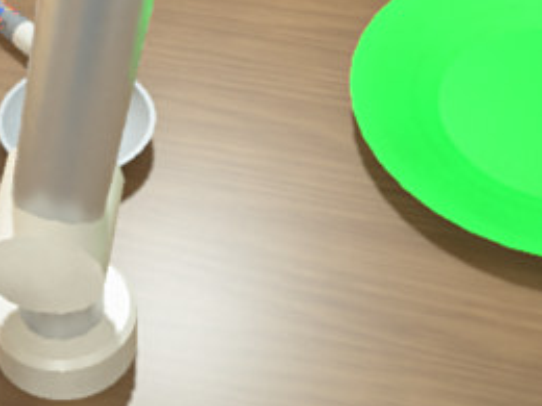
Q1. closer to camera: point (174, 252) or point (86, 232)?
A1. point (86, 232)

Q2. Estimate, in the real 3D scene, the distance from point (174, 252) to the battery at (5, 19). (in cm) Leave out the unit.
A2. 21.6

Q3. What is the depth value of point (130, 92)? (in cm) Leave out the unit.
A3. 54.5

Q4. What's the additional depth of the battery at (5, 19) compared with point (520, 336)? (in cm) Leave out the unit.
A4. 12.2

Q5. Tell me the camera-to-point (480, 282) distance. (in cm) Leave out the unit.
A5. 74.8

